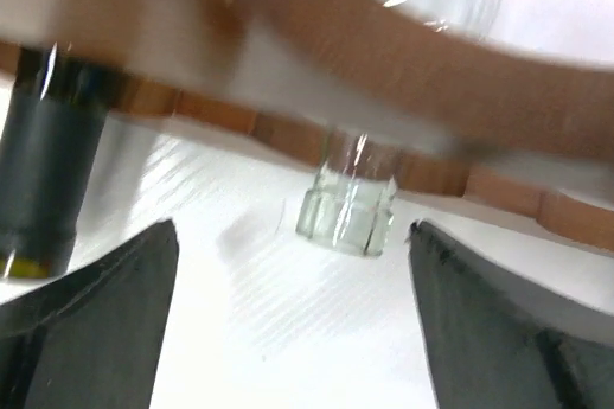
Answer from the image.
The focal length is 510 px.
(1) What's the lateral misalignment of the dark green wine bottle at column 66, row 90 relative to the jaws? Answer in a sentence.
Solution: Seen from the wrist camera, the dark green wine bottle is offset from the fingertips by 6.6 centimetres to the left.
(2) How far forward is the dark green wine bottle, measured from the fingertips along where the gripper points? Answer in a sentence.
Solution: Along the gripper's pointing direction, the dark green wine bottle lies ahead of the fingertips by 3.4 centimetres.
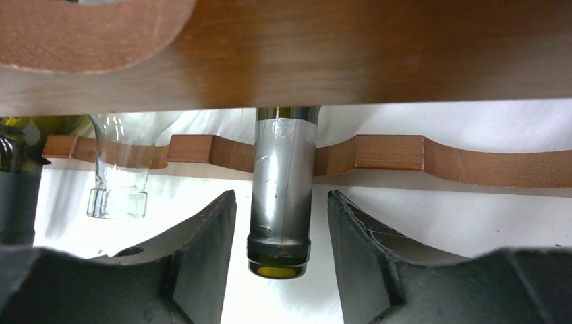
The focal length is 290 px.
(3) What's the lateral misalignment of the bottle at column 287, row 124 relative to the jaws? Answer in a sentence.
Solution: Seen from the wrist camera, the bottle at column 287, row 124 is offset from the fingertips by 0.3 centimetres to the right.
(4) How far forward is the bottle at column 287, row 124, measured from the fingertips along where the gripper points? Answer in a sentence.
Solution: Along the gripper's pointing direction, the bottle at column 287, row 124 lies ahead of the fingertips by 0.9 centimetres.
